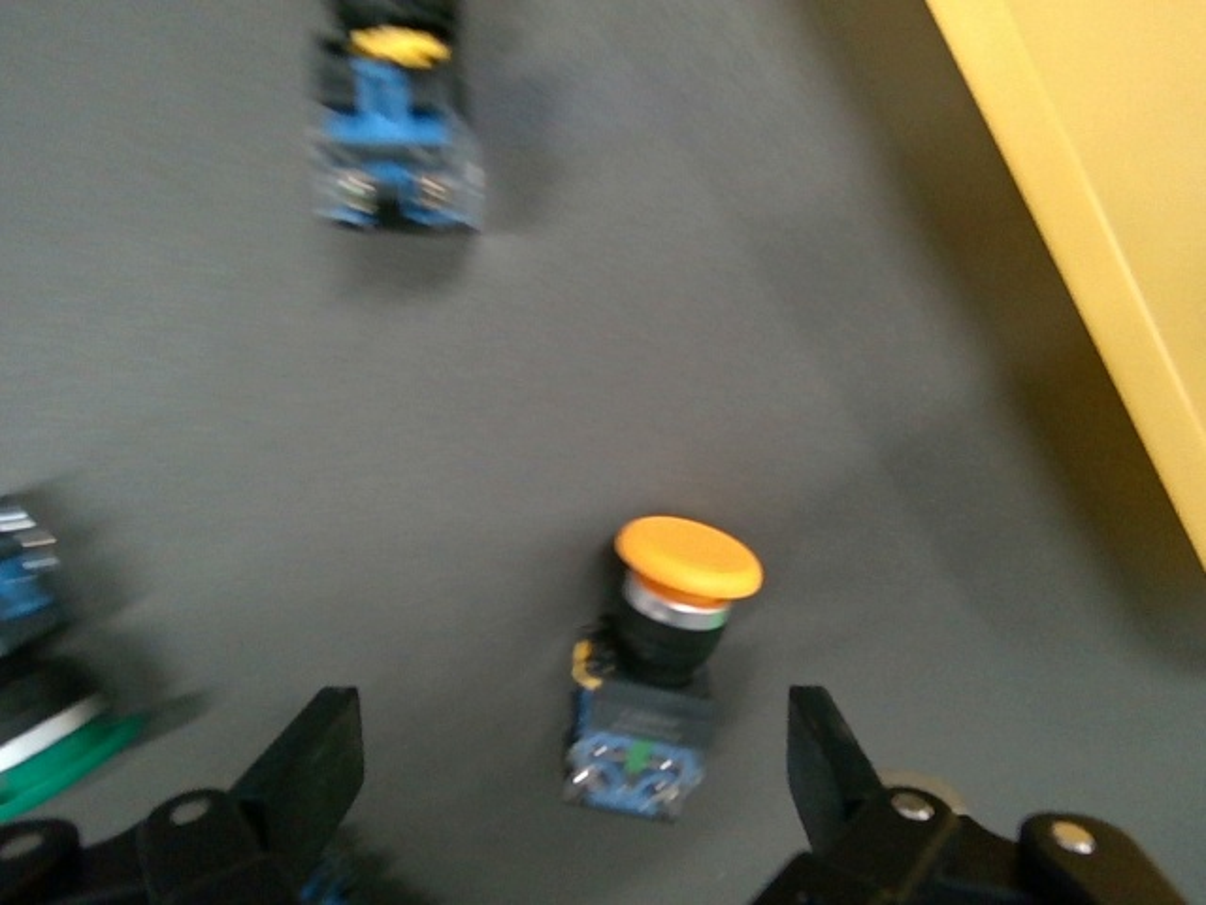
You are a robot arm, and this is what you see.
(1) I'd like the distance from the camera to the yellow button seen at <688, 560>.
Solution: approx. 18.7 cm
(2) So how far away from us is the yellow tray seen at <1086, 85> in this picture?
Solution: approx. 18.7 cm
(3) how long is the yellow button seen at <688, 560> actually, not in the image
Solution: approx. 4.0 cm
(4) How far from the yellow button seen at <688, 560> is the yellow tray seen at <1086, 85>?
Solution: approx. 16.1 cm
